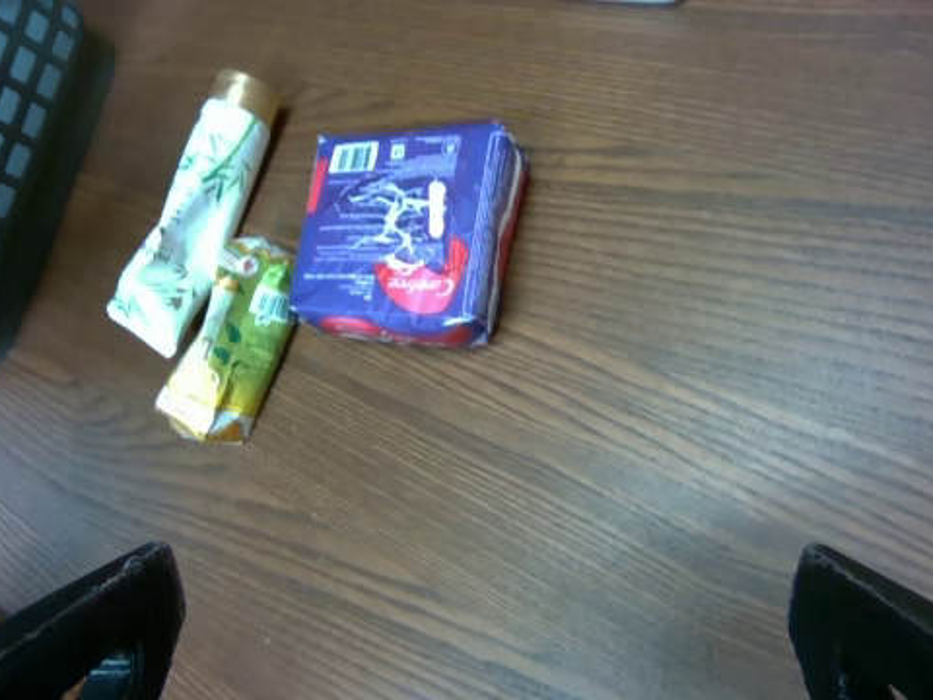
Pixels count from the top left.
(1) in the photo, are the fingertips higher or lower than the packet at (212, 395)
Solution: The fingertips are lower in the photo.
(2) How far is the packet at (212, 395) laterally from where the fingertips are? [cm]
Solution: Looks like 17.5cm to the left.
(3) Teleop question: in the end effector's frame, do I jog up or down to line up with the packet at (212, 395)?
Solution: You'd move down.
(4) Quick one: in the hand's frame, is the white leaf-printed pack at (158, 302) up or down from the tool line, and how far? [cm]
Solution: Move 8.1cm down.
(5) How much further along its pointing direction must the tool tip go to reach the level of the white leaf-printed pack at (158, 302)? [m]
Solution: Around 0.335m to go.
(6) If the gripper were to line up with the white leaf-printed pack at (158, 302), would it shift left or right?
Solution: From what I can see, left.
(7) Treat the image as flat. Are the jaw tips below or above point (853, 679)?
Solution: The jaw tips appear above point (853, 679) in the image.
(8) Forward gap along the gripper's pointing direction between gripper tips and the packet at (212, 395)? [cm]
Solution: Looks like 28.1cm.
